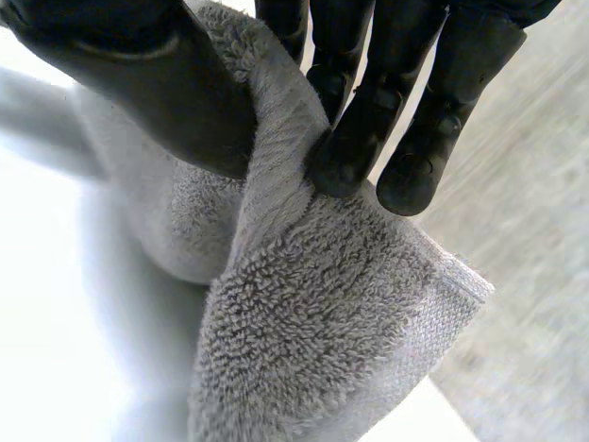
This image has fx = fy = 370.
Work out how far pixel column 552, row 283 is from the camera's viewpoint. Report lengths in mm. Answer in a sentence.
The estimated depth of pixel column 552, row 283 from the camera is 508 mm.
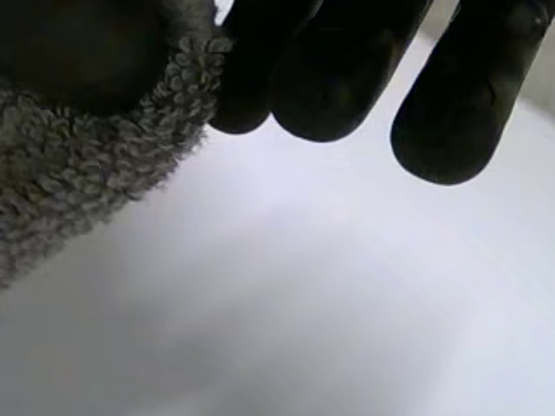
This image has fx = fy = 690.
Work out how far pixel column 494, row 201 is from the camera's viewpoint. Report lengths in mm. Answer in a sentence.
The estimated depth of pixel column 494, row 201 from the camera is 468 mm.
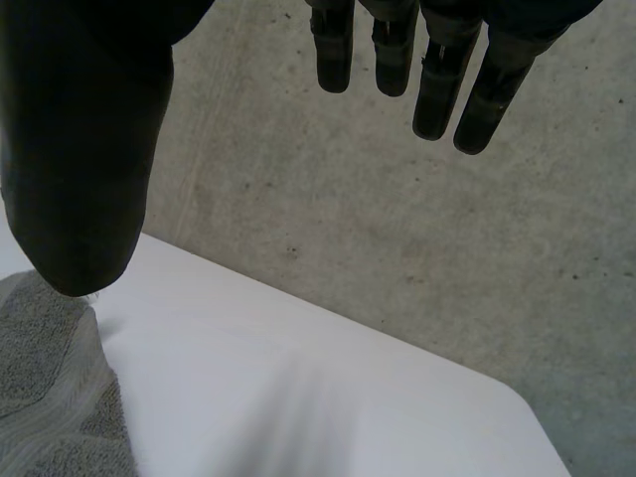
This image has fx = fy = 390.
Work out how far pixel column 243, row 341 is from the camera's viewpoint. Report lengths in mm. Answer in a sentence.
The estimated depth of pixel column 243, row 341 from the camera is 521 mm.
